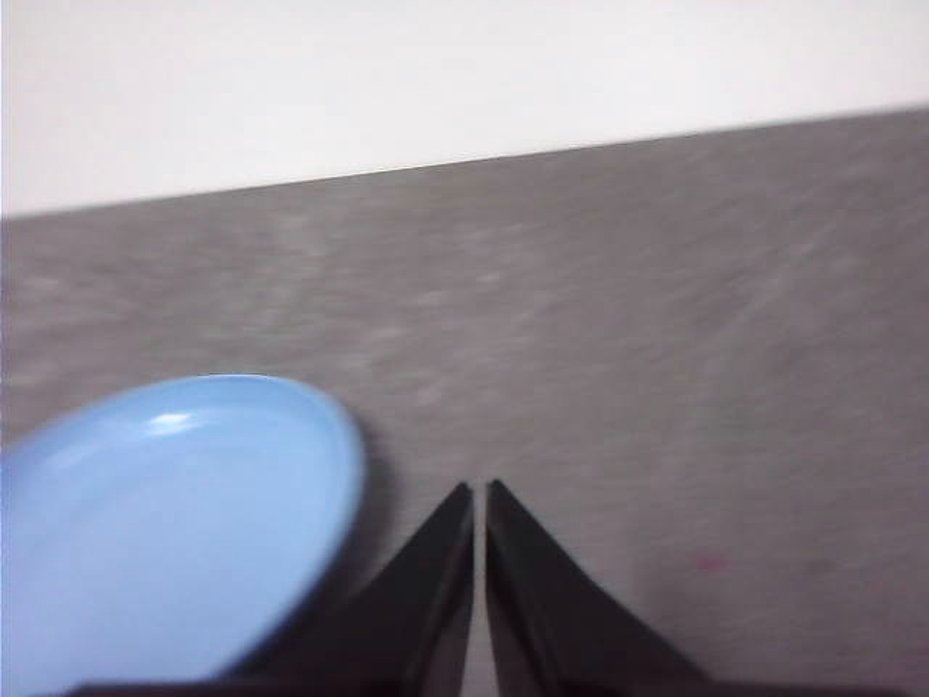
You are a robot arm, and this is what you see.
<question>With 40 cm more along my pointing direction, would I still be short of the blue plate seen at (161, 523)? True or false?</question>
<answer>False.</answer>
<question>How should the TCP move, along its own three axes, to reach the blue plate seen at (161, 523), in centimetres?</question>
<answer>Move the gripper 14.3 cm to the left, 11.1 cm down and 14.5 cm forward.</answer>
